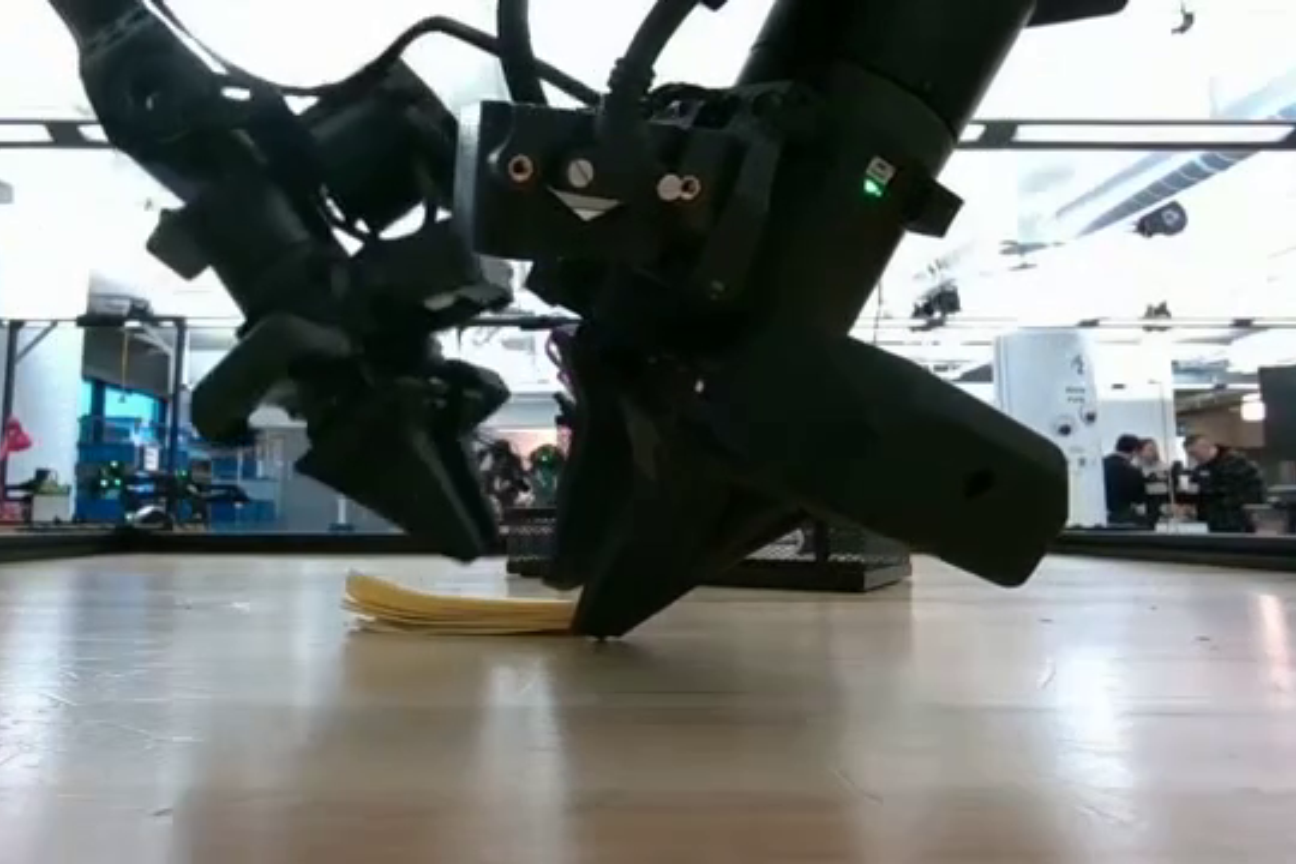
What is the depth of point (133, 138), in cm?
35.0
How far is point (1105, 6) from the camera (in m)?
0.190
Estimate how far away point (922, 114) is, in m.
0.173
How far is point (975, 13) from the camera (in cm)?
16.8
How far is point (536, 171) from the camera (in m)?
0.149
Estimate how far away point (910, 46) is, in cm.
16.8
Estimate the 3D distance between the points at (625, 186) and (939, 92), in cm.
8.1
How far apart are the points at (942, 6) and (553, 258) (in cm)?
13.2
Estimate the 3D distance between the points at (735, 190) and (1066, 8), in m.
0.110
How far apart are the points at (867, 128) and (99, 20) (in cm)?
36.4
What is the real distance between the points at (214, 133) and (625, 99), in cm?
29.0
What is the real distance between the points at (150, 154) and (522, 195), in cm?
27.7
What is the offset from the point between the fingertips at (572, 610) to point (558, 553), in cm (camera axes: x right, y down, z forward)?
-0.4, -1.6, 0.6
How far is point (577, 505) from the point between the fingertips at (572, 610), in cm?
3.1
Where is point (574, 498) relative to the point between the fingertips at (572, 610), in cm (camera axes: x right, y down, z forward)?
0.1, -3.3, 0.4
